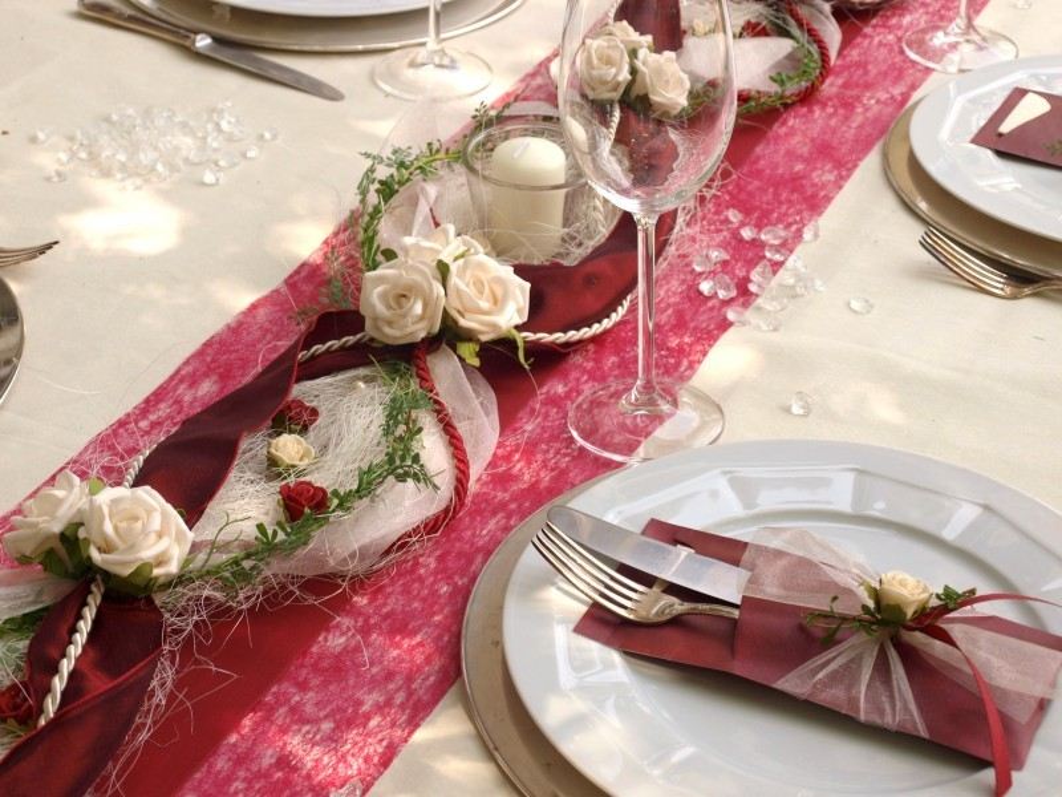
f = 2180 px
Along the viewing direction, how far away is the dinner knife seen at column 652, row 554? Roughly 93.9 centimeters.
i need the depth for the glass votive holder The depth is 116.8 centimeters.
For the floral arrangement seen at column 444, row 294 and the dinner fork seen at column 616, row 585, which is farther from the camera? Farther: the floral arrangement
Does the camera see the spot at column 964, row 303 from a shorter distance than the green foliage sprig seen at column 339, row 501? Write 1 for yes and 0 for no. 0
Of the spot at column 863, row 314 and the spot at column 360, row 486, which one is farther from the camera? The spot at column 863, row 314 is the more distant one.
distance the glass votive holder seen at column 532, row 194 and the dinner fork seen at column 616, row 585 Somewhere around 30.5 centimeters.
